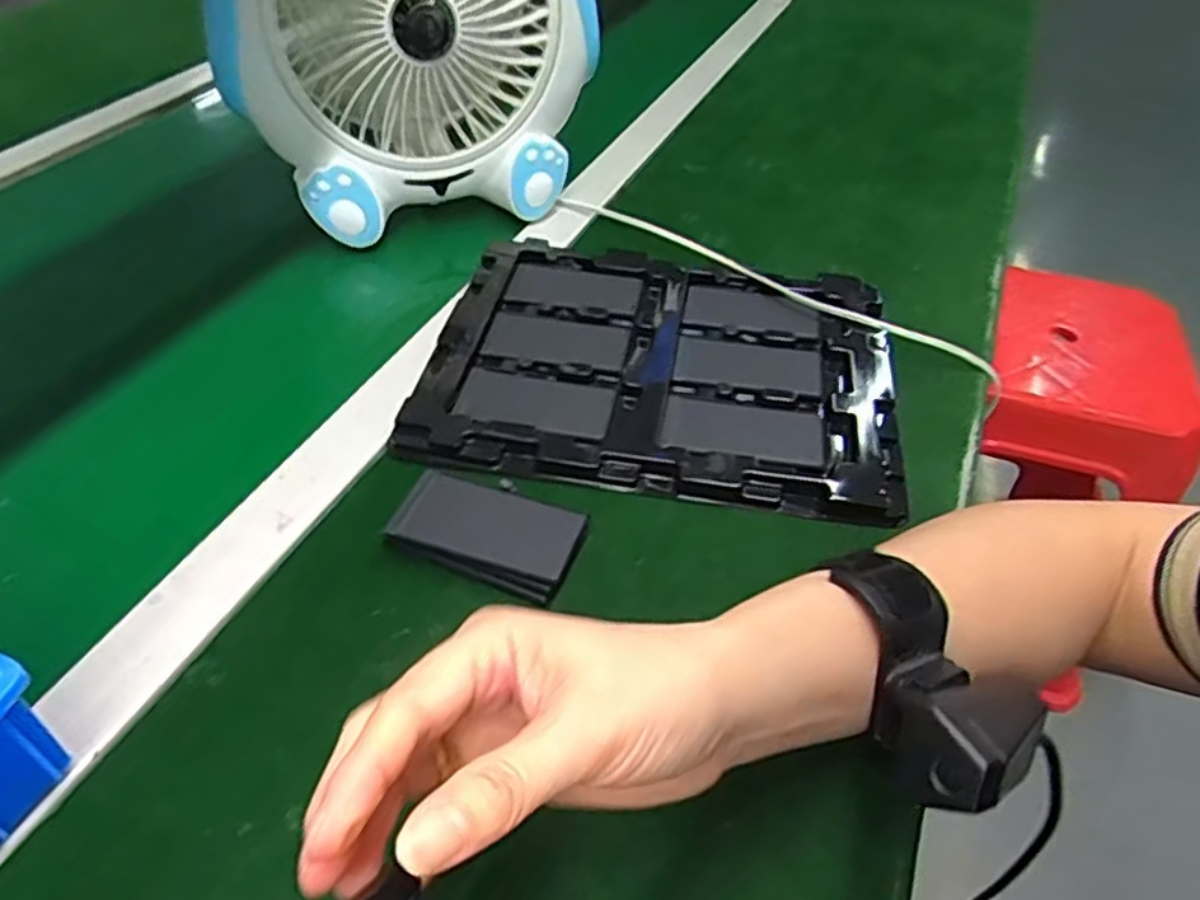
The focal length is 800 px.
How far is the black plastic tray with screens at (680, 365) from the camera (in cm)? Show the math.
Edges: (403, 404), (905, 473)
Actual span ≈ 31.3 cm
Apparent span = √((905 - 403)² + (473 - 404)²) = 507 px
Depth = focal length · actual span / apparent span = 800 · 31.3 / 507 = 49.4 cm
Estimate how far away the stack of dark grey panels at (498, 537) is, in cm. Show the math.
Edges: (402, 501), (572, 562)
Actual span ≈ 8.8 cm
Apparent span = √((572 - 402)² + (562 - 501)²) = 181 px
Depth = focal length · actual span / apparent span = 800 · 8.8 / 181 = 38.9 cm
